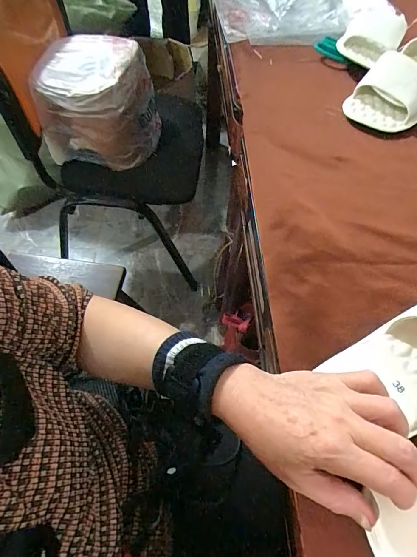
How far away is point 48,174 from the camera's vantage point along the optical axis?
929 mm

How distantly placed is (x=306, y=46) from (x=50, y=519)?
77.5 centimetres

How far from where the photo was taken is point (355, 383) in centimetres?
26.1

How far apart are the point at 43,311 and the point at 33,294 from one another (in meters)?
0.017

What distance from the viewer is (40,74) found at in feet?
2.761

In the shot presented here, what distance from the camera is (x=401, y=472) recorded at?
22.1 cm

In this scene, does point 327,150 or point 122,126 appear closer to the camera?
point 327,150

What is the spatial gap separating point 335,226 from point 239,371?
212 mm

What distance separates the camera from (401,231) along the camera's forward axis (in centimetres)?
39.8

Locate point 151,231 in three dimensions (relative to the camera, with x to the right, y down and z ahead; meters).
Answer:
(-0.235, -0.191, 1.391)

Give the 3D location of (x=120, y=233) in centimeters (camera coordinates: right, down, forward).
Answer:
(-36.7, -18.9, 141.7)

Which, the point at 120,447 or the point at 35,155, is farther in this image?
the point at 35,155

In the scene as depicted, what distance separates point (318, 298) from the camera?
1.125 feet

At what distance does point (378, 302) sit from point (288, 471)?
191 millimetres

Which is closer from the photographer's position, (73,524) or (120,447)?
(73,524)

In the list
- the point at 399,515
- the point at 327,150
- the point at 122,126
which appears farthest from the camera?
the point at 122,126

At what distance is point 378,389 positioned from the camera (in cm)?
25.7

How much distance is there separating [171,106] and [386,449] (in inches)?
48.50

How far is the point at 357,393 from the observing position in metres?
0.254

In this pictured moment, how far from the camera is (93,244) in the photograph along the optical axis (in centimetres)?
139.7

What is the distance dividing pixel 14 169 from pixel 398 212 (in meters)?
1.398

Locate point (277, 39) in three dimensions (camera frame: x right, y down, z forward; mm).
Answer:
(129, -446, 632)

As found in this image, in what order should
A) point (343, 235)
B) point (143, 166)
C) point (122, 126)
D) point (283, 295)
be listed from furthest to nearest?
point (143, 166) → point (122, 126) → point (343, 235) → point (283, 295)
